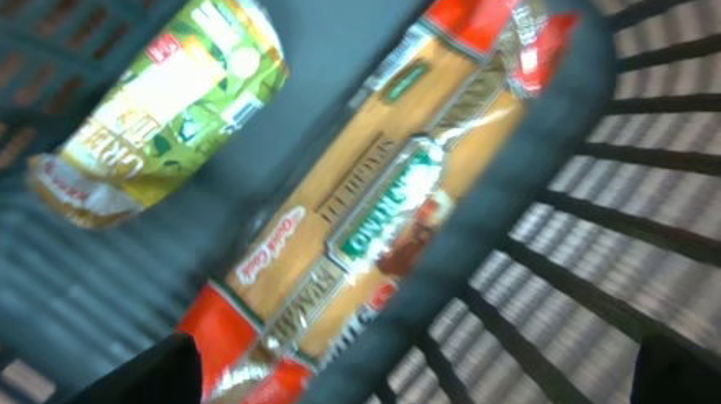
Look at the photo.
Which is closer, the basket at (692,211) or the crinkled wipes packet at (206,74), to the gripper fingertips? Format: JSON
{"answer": "basket"}

